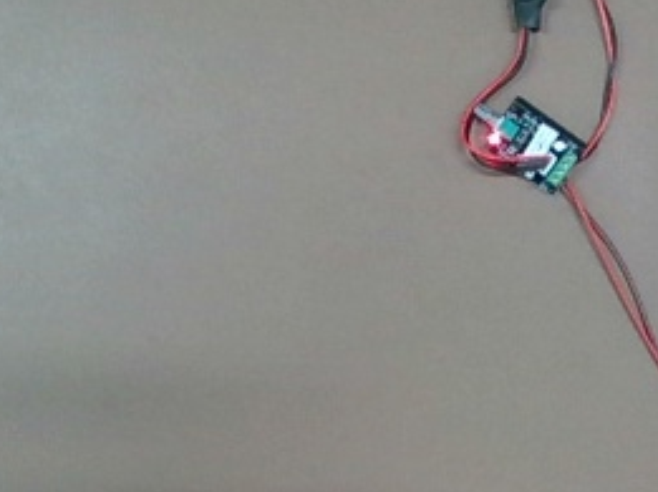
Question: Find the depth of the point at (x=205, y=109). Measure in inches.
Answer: 23.5in

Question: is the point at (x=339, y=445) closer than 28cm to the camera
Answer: no

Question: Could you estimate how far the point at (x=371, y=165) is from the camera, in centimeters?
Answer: 58.0cm

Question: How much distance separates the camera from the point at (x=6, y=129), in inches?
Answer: 24.2in

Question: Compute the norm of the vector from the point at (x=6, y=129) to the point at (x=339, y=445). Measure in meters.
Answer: 0.264m

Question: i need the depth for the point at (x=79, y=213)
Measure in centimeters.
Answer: 60.9cm

